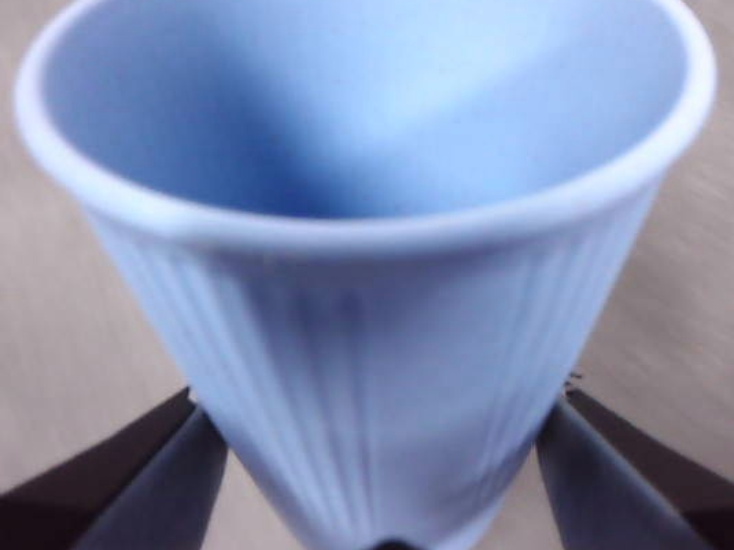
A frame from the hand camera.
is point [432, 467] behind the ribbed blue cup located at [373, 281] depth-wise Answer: Yes
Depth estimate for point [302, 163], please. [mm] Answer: About 126 mm
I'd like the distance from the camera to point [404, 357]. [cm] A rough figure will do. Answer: About 7 cm
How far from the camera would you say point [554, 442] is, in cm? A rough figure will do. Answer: About 12 cm
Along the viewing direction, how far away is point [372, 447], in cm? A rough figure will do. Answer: About 8 cm
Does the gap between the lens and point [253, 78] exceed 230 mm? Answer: No
